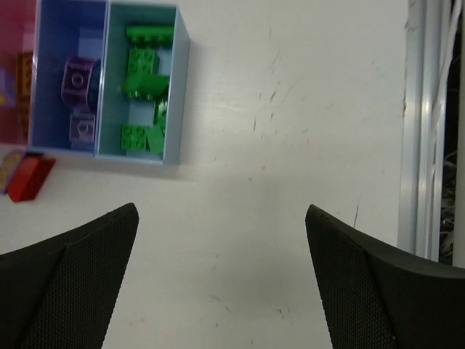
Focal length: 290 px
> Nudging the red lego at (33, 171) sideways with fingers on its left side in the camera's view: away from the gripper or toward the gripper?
toward the gripper
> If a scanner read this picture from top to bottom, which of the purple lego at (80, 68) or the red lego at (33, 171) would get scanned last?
the red lego
